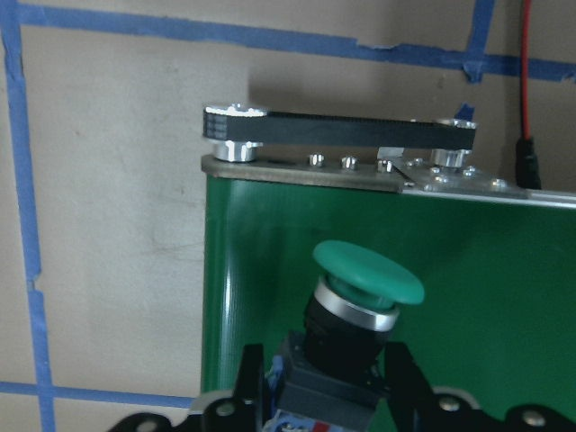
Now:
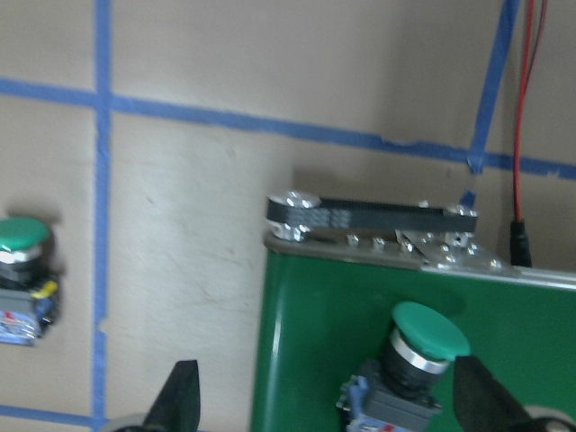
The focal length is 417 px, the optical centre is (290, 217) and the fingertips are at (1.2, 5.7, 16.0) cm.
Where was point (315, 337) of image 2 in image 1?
[271, 282]
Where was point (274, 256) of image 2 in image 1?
[213, 181]
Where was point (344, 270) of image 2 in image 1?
[302, 195]
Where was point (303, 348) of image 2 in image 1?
[258, 296]
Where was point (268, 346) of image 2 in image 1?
[215, 297]
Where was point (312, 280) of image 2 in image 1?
[264, 210]
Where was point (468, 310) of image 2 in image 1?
[464, 240]
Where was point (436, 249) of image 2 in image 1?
[424, 171]
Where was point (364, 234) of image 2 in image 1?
[332, 154]
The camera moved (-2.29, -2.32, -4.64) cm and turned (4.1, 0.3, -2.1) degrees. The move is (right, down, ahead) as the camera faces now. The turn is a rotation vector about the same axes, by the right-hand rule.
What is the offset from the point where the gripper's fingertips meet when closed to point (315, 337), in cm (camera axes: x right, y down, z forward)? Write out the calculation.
Match in image 1: (271, 282)
Lens distortion: small
Without the rotation = (271, 282) rotated by (-4.1, -0.3, 2.1) degrees = (266, 312)
Disparity in x = 266 - 315 = -49 px
Pixels from centre = 266 - 290 = -24 px
Depth = (focal length · move right - pixels from centre · move ahead) / disparity = (417 · (-2.29) - (-24) · (-4.64)) / (-49) = (-954.93 - 111.36) / (-49) = -1066.29 / (-49) = 21.8 cm
Right of the camera = (x - centre x) · depth / focal length = (315 - 290) · 21.8 / 417 = 1.3 cm
Down from the camera = (y - centre y) · depth / focal length = (337 - 217) · 21.8 / 417 = 6.3 cm
Offset = (right, down, depth) - fingertips = (1.3, 6.3, 21.8) - (1.2, 5.7, 16.0) = (0.1, 0.6, 5.8) cm
Between the fingers? no
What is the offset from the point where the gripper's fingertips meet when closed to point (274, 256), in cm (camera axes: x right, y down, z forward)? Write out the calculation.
Match in image 1: (213, 181)
Lens distortion: small
Without the rotation = (213, 181) rotated by (-4.1, -0.3, 2.1) degrees = (212, 208)
Disparity in x = 212 - 274 = -62 px
Pixels from centre = 212 - 290 = -78 px
Depth = (focal length · move right - pixels from centre · move ahead) / disparity = (417 · (-2.29) - (-78) · (-4.64)) / (-62) = (-954.93 - 361.92) / (-62) = -1316.85 / (-62) = 21.2 cm
Right of the camera = (x - centre x) · depth / focal length = (274 - 290) · 21.2 / 417 = -0.8 cm
Down from the camera = (y - centre y) · depth / focal length = (256 - 217) · 21.2 / 417 = 2.0 cm
Offset = (right, down, depth) - fingertips = (-0.8, 2.0, 21.2) - (1.2, 5.7, 16.0) = (-2.0, -3.7, 5.2) cm
Between the fingers? no
